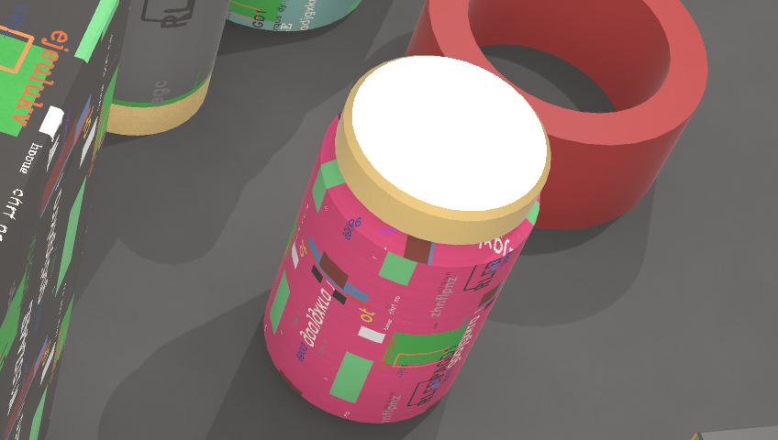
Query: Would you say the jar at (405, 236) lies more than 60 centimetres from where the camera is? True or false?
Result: false
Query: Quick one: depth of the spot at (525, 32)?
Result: 68.7 centimetres
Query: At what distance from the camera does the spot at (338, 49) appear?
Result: 66.6 centimetres
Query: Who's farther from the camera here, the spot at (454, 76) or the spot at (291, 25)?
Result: the spot at (291, 25)
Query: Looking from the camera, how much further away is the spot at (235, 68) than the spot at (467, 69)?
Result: 13.0 centimetres
